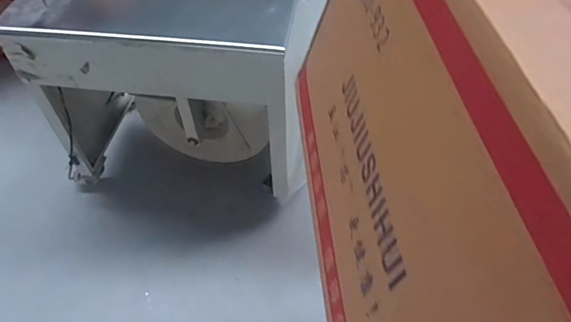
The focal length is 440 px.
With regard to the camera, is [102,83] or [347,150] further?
[102,83]

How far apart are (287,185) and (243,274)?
0.372 metres

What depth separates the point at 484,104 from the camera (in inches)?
13.27

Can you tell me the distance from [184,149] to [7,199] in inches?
30.93

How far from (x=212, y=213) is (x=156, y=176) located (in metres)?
0.275

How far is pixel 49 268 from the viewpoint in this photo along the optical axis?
1665 mm

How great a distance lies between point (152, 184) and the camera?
5.707 feet

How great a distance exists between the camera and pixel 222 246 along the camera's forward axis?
5.428ft

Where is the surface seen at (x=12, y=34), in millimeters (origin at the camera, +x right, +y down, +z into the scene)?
(-727, -336, 1119)

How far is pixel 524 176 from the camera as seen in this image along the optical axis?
0.969ft

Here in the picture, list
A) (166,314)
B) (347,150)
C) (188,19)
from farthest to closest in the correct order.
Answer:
1. (166,314)
2. (188,19)
3. (347,150)

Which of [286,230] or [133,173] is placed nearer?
[286,230]

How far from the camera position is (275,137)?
1.289 metres

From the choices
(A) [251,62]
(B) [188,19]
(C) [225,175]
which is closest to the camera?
(A) [251,62]

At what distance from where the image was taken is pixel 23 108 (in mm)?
1962

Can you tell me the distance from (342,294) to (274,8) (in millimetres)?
844

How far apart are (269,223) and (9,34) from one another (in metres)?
1.013

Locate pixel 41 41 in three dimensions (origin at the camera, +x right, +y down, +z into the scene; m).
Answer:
(-0.641, -0.313, 1.109)

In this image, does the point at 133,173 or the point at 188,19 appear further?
the point at 133,173

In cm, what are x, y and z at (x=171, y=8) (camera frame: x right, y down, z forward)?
(-32.8, -43.5, 122.0)

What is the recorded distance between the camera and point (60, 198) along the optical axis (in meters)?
1.789

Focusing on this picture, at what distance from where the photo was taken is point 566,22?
395 millimetres

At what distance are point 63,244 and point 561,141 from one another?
71.01 inches
